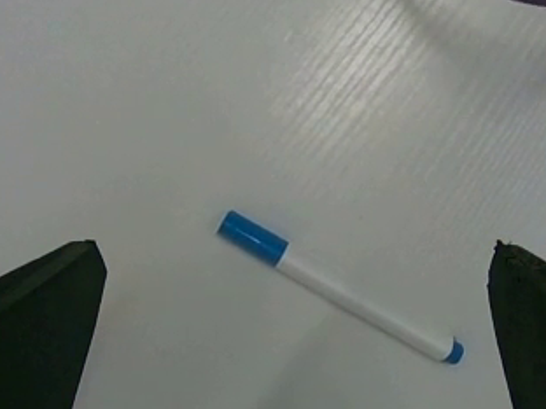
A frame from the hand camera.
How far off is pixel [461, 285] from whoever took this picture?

0.308 meters.

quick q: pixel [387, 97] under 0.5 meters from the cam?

Yes.

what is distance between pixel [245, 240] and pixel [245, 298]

0.026 meters.

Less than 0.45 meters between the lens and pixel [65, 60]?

Yes.

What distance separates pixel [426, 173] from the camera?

0.307 meters.

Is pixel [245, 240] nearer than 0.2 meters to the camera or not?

No.

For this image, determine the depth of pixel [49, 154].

0.309 meters.

